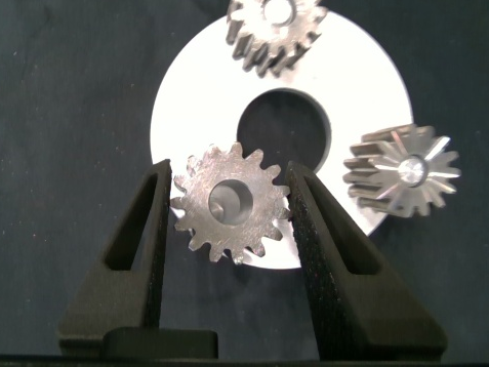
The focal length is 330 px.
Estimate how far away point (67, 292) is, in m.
0.181
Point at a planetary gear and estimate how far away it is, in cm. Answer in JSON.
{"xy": [274, 33], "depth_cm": 14.7}
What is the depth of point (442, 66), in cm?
18.9
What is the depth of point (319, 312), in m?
0.088
